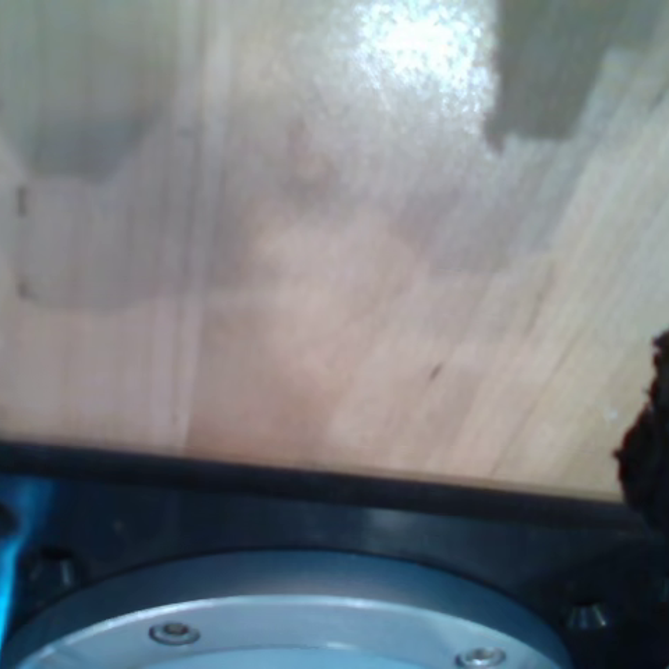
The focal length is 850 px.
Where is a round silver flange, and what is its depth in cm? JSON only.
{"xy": [308, 609], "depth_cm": 13.8}
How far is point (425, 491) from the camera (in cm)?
14.1
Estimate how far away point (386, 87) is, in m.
0.09
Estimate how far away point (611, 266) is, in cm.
11.1
